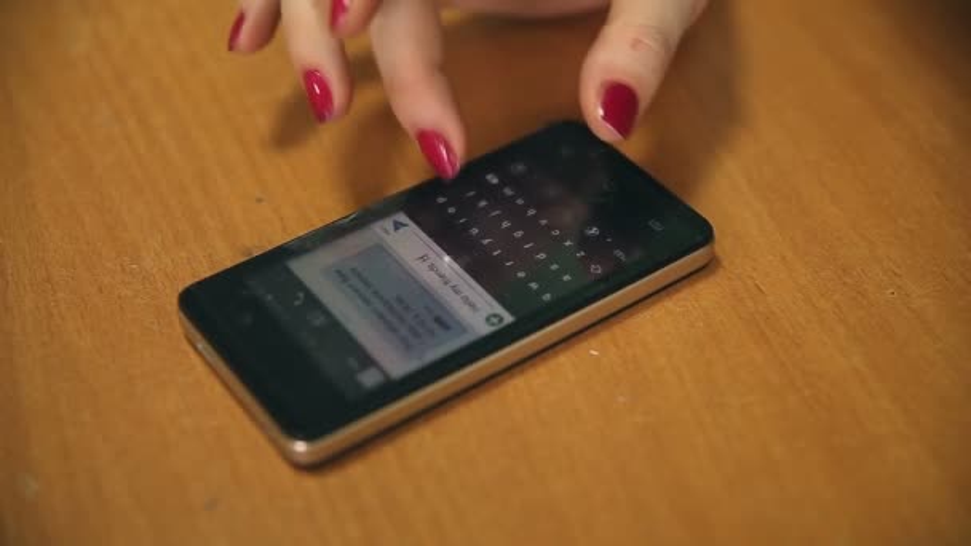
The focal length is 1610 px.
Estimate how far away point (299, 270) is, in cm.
44.1
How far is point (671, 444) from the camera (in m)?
0.412
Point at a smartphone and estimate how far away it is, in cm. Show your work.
Location: (438, 289)
Edge pixels: (217, 371), (677, 198)
Apparent span = sqrt((677 - 217)^2 + (371 - 198)^2) = 491 px
Real span: about 13.3 cm
Depth = focal length * real span / apparent span = 1610 * 13.3 / 491 = 43.6 cm
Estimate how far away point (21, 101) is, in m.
0.508
